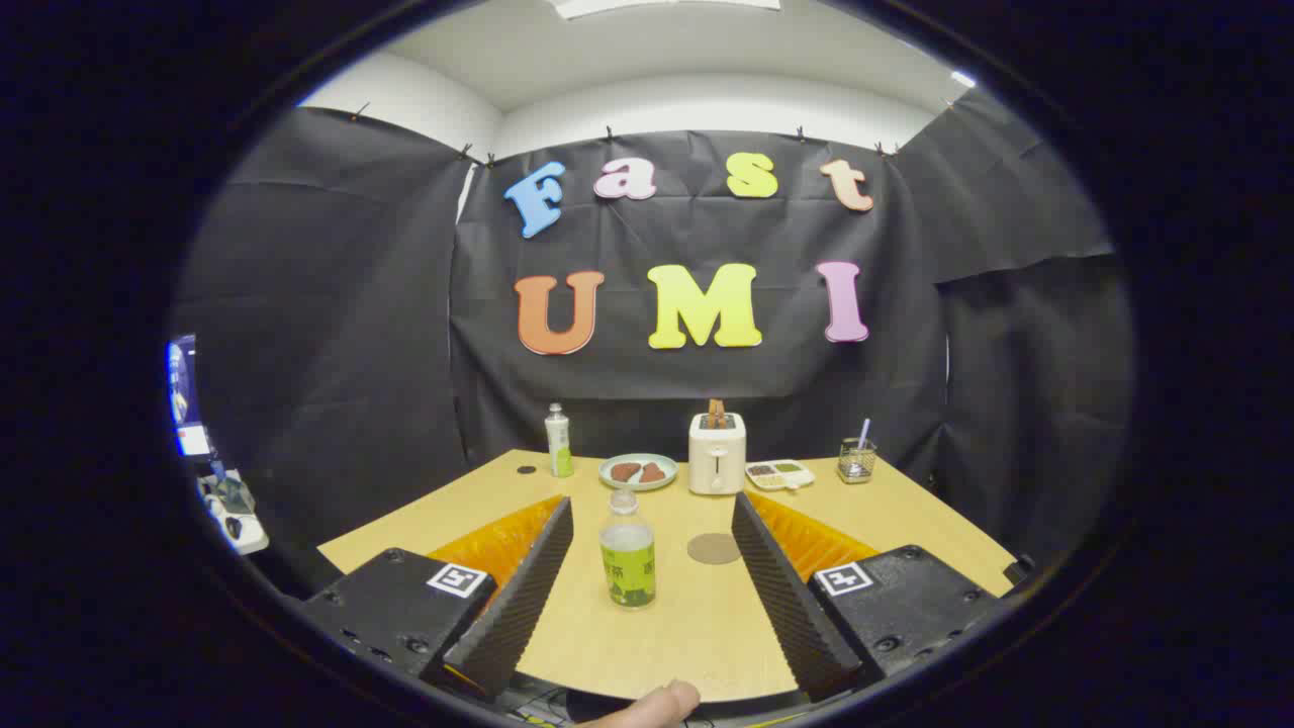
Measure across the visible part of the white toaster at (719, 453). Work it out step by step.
Real span ≈ 11.9 cm
Opposite edges: (689, 453), (745, 453)
Span in the image = 745 - 689 = 56 px
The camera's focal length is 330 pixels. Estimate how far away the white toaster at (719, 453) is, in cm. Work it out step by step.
Depth = focal length * real span / span in the image = 330 * 11.9 / 56 = 70.1 cm
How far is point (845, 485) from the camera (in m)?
0.631
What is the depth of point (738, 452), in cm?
65.6
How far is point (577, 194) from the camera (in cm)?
101.3
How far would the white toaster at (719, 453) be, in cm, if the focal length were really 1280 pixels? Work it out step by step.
Depth = focal length * real span / span in the image = 1280 * 11.9 / 56 = 272.0 cm
